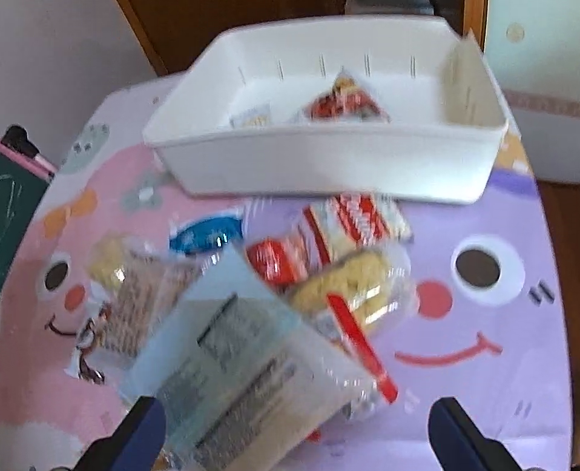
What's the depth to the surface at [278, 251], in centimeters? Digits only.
27.9
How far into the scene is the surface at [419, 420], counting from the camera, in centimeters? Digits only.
22.4
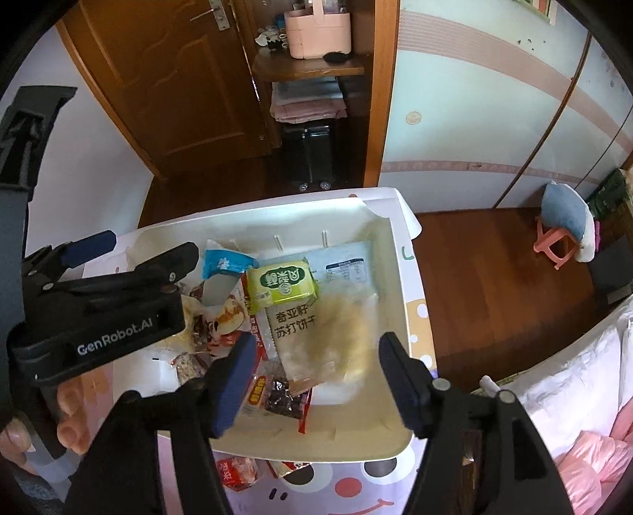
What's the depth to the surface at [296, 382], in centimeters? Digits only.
22.3
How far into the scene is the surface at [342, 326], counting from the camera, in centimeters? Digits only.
21.1
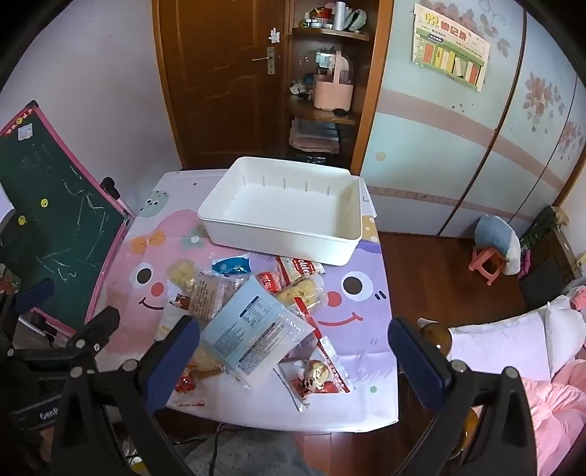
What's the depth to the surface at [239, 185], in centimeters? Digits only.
57.5
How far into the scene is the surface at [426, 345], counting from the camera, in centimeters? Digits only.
7.6
